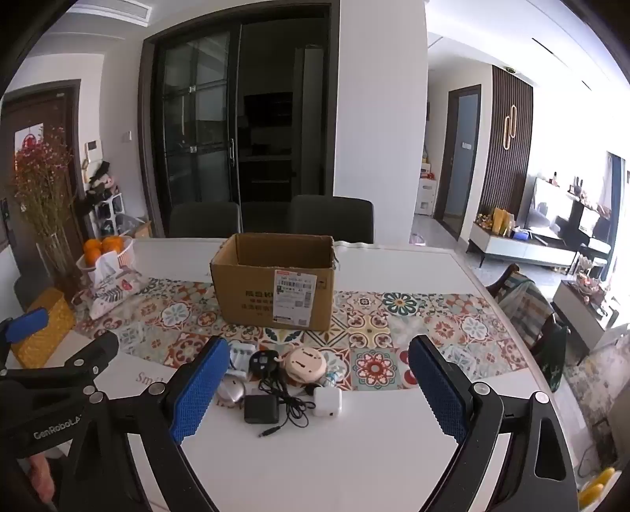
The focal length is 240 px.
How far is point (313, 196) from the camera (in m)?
1.02
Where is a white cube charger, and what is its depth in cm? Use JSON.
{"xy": [327, 399], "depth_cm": 33.5}
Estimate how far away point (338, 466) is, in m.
0.26
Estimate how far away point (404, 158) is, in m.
1.44
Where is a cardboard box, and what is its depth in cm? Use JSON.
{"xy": [270, 279], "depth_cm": 42.8}
